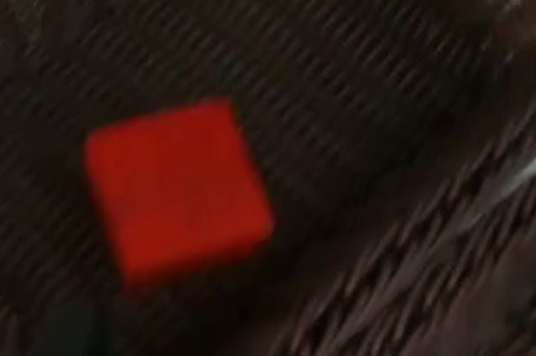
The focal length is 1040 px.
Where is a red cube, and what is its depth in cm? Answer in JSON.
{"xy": [178, 191], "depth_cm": 34.0}
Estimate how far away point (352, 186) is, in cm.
39.9
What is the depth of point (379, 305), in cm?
32.8
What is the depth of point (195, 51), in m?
0.423
